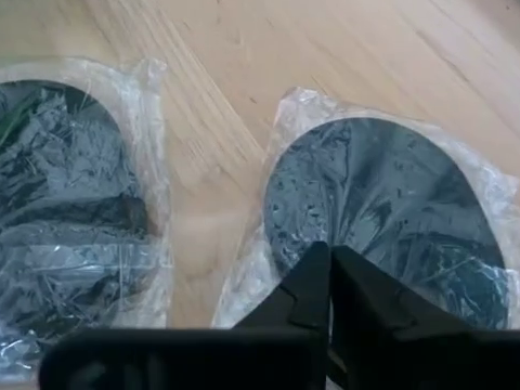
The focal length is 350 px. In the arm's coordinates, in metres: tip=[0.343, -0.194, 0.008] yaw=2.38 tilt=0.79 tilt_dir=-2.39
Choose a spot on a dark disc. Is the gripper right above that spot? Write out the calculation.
Dark disc: pixel (369, 193)
Where the gripper would land: (323, 262)
Error right in the image ≈ 0.017 m
Error up in the image ≈ 0.024 m
Image right, in the arm's axes = (cos(yaw), sin(yaw)) = (cos(2.38), sin(2.38)) = (-0.724, 0.690)
Image up, in the arm's axes = (-sin(yaw), cos(yaw)) = (-0.690, -0.724)
Move = error right × image right + error up × image up = 0.017 × (-0.724, 0.690) + 0.024 × (-0.690, -0.724) = (-0.029, -0.006) m
Target = tip + move = (0.343, -0.194) + (-0.029, -0.006) = (0.314, -0.200) m
Length of the move = √((-0.029)² + (-0.006)²) = 0.030 m
Lined up (within 0.02 m)? 0.030 ≥ 0.02, so no
